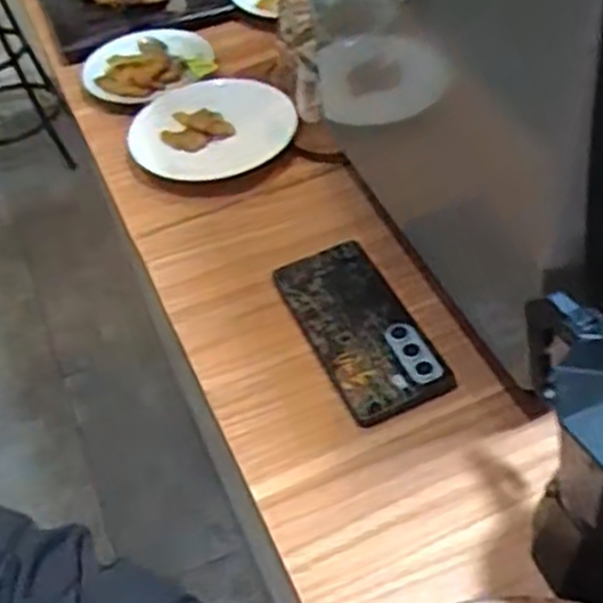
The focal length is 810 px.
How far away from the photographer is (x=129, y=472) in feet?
6.032

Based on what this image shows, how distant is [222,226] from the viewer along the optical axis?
70.8 cm

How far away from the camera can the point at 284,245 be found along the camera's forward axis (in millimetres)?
690

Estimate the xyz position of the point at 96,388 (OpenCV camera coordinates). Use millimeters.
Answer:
(-469, 201, 1887)

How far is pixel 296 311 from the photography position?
2.031ft

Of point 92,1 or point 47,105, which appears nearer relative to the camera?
point 92,1

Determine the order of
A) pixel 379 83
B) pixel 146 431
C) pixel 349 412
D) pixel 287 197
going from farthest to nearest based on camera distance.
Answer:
pixel 146 431
pixel 379 83
pixel 287 197
pixel 349 412

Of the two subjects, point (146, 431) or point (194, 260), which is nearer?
point (194, 260)

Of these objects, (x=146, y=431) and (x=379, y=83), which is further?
(x=146, y=431)

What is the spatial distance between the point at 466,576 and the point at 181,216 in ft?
1.316

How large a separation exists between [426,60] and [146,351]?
127.2cm

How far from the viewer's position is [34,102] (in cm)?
243.3

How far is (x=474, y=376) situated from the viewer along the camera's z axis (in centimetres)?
57.0

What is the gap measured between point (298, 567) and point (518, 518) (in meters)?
0.139

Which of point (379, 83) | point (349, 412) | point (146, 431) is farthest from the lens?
point (146, 431)

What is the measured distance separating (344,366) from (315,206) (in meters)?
0.192

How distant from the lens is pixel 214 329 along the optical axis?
623mm

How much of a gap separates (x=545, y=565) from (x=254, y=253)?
35.6 centimetres

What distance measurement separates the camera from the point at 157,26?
90.7 cm

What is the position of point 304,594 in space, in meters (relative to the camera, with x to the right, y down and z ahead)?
(0.002, 0.174, 0.474)

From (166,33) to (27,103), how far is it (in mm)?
1718

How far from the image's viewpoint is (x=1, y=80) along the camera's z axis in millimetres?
2354

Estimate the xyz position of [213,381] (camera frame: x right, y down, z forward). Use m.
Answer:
(-0.063, 0.058, 0.591)
